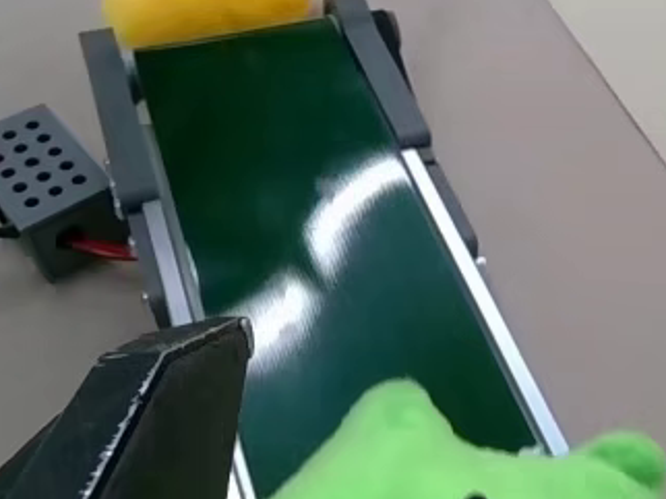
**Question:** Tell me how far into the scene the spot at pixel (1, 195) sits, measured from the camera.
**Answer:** 32.0 centimeters, roughly.

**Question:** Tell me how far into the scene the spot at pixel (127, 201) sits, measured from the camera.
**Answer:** 27.8 centimeters, roughly.

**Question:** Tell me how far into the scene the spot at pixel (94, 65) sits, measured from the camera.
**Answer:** 31.4 centimeters, roughly.

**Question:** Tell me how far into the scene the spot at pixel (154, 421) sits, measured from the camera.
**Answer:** 7.1 centimeters, roughly.

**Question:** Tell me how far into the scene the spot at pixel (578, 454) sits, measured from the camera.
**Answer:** 18.8 centimeters, roughly.

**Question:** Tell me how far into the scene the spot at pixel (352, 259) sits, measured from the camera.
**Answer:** 26.0 centimeters, roughly.

